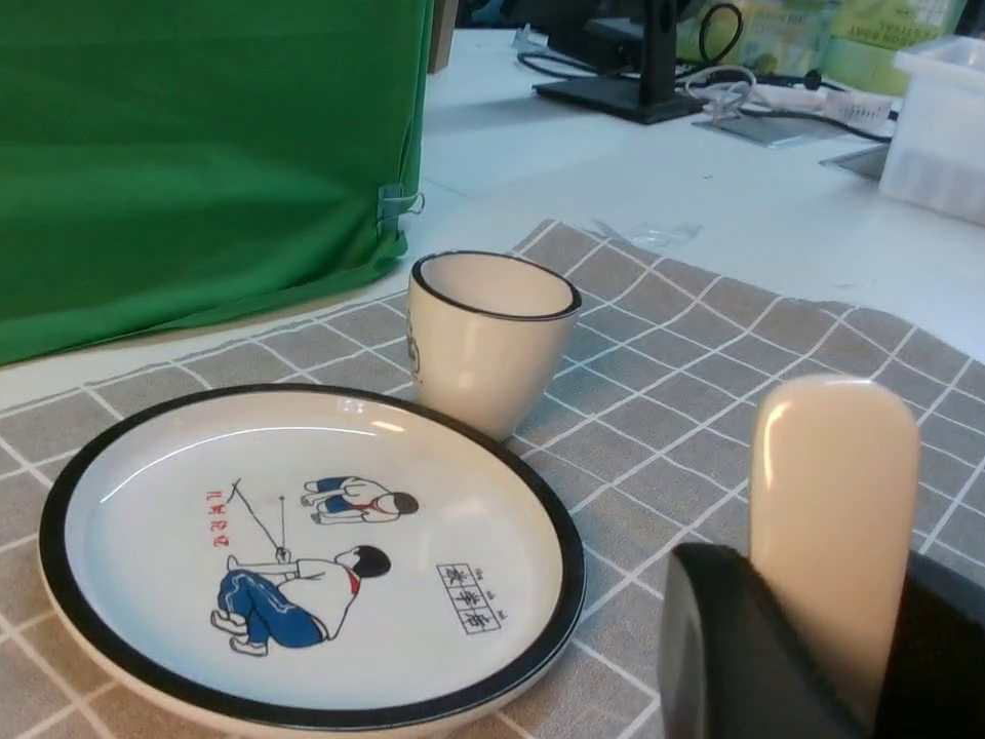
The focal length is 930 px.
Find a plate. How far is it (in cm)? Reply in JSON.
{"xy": [314, 560], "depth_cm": 33.8}
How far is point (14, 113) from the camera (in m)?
0.386
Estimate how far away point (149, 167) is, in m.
0.444
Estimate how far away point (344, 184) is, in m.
0.548
